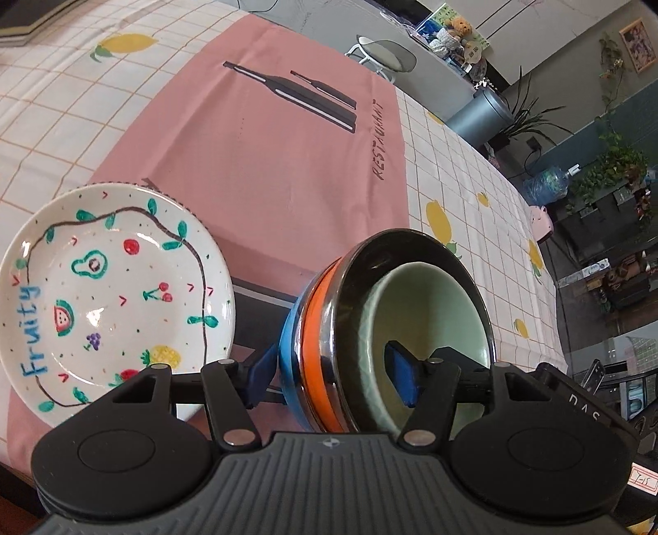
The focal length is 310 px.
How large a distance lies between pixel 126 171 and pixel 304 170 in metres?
0.161

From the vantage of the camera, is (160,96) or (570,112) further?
(570,112)

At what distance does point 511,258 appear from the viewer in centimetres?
47.9

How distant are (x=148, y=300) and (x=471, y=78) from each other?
80.97 inches

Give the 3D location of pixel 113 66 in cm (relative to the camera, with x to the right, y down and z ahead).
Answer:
(-22.3, -21.5, 20.0)

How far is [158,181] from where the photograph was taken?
19.6 cm

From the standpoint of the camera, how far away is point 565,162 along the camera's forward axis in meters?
1.974

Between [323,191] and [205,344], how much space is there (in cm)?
18.2

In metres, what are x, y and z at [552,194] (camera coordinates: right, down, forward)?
(1.906, -0.689, 2.057)

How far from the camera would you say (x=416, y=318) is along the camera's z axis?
0.172 m

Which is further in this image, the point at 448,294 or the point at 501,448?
the point at 448,294

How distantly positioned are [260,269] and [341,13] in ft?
5.219

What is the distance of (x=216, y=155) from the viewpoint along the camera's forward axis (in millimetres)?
233

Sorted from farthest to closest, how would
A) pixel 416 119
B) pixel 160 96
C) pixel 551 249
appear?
pixel 551 249, pixel 416 119, pixel 160 96

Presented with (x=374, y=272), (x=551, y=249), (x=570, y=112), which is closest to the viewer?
(x=374, y=272)

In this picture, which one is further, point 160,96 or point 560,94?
point 560,94

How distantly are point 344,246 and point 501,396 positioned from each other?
21.1 centimetres

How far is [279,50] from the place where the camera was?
34.6 cm

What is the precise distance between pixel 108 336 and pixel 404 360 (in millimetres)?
148

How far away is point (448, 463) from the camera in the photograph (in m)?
0.050

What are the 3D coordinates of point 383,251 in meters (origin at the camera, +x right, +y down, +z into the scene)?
(0.026, -0.012, 0.148)

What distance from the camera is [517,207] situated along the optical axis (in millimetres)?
611

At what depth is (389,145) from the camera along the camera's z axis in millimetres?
380
